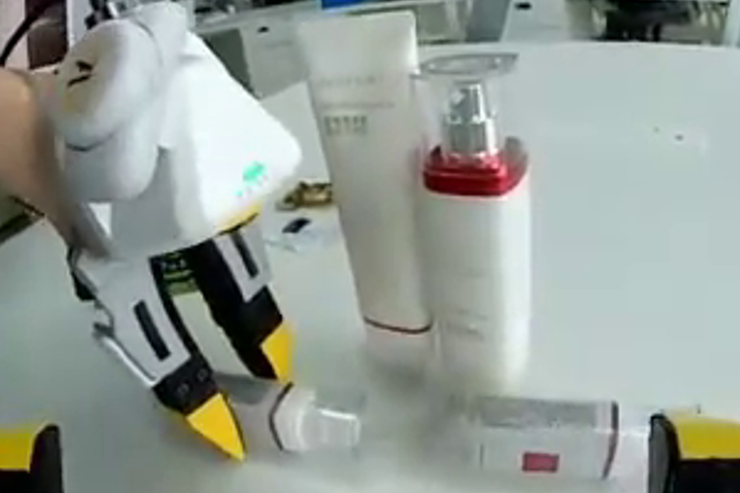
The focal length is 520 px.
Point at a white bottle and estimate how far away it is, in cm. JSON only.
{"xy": [473, 196], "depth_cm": 19.5}
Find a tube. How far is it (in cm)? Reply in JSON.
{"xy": [357, 53], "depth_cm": 21.6}
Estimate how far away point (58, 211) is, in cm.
17.4
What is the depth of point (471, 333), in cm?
22.5
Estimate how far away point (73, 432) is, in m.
0.264
